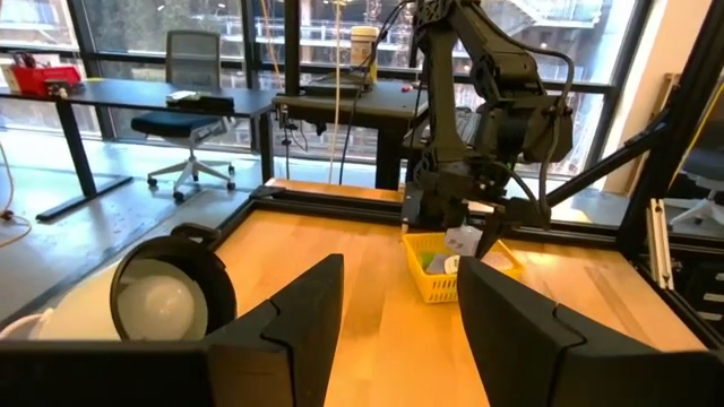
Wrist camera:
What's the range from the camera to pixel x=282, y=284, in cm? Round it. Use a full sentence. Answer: The distance between the lens and pixel x=282, y=284 is 54 cm.
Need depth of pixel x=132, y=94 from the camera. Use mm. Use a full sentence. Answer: The camera sees pixel x=132, y=94 at a depth of 2111 mm.
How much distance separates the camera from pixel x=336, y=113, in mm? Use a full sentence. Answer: Along the camera's viewing axis, pixel x=336, y=113 is 1085 mm out.
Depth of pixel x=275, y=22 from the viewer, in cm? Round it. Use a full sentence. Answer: In this image, the depth of pixel x=275, y=22 is roughly 319 cm.
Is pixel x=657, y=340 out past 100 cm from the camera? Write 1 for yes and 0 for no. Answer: 0
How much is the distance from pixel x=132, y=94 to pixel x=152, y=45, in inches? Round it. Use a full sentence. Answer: The Euclidean distance from pixel x=132, y=94 to pixel x=152, y=45 measures 63 in.
